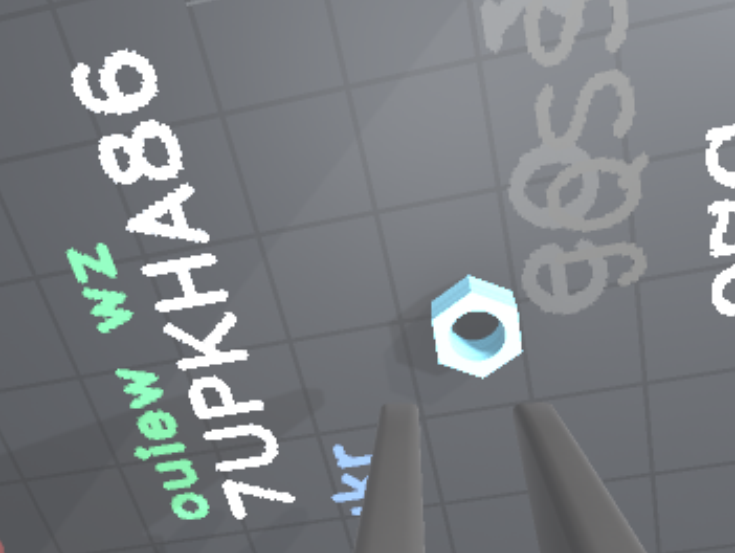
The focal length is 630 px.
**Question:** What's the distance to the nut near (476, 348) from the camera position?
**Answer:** 150 mm.

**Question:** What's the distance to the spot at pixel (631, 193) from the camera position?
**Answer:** 138 mm.

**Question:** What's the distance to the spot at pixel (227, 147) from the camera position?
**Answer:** 141 mm.

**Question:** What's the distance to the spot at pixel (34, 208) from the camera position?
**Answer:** 150 mm.

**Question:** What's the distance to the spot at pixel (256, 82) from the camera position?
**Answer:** 135 mm.

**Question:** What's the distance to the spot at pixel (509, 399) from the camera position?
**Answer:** 160 mm.

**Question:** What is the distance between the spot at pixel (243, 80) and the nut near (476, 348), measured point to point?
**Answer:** 81 mm.

